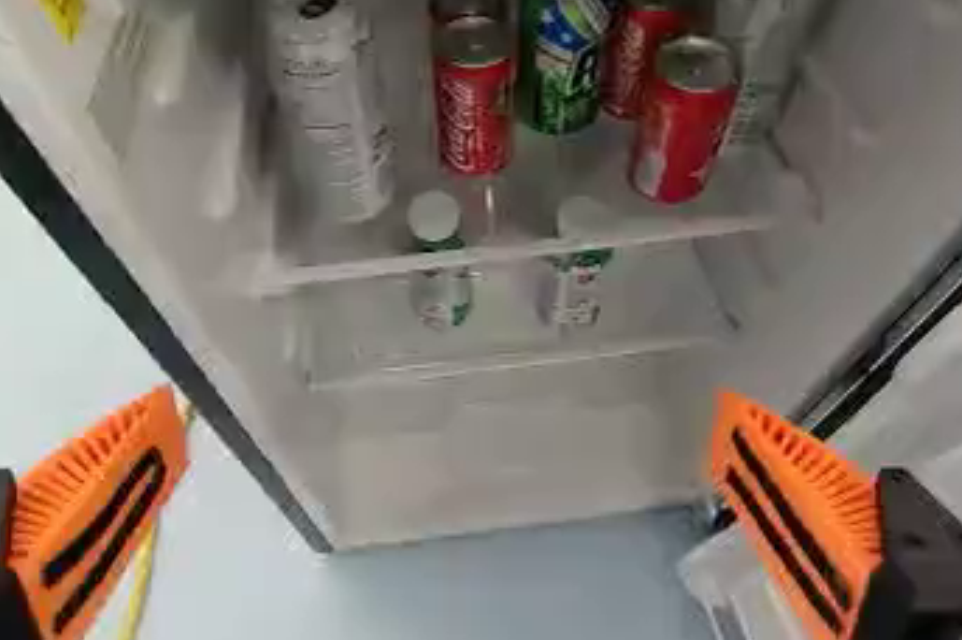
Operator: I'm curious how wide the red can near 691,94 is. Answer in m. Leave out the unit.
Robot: 0.052
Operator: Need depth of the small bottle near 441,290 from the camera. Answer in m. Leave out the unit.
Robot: 0.573
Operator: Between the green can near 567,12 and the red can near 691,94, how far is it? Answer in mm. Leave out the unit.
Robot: 97
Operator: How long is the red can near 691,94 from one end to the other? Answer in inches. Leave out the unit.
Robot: 4.1
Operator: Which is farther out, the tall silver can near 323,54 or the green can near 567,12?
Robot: green can
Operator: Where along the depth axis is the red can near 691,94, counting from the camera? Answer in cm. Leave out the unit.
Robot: 40.3
